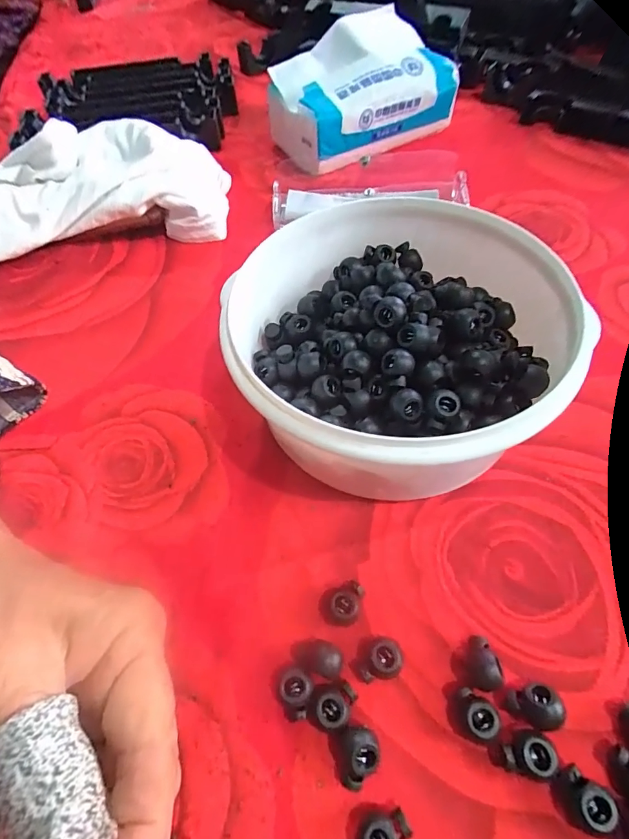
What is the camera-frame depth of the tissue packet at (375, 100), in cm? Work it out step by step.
Opposite edges: (270, 134), (455, 64)
Physical size across the view ≈ 18.3 cm
Size in pixels = √((455 - 270)² + (134 - 64)²) = 198 px
Focal length ≈ 430 px
Distance from the camera = focal length × physical size / size in pixels = 430 × 18.3 / 198 = 39.7 cm
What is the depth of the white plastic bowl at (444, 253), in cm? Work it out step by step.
Opposite edges: (218, 338), (600, 338)
Physical size across the view ≈ 20.3 cm
Size in pixels = 600 - 218 = 382 px
Distance from the camera = focal length × physical size / size in pixels = 430 × 20.3 / 382 = 22.9 cm
